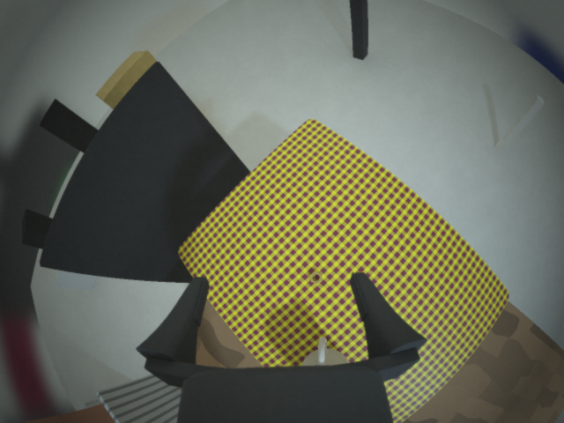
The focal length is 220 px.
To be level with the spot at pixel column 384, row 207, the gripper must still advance 9.8 inches.
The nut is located 11.0 inches from the end effector's fingertips.
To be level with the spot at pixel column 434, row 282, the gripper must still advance 4.8 inches.
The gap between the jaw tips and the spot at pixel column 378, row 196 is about 13.5 inches.
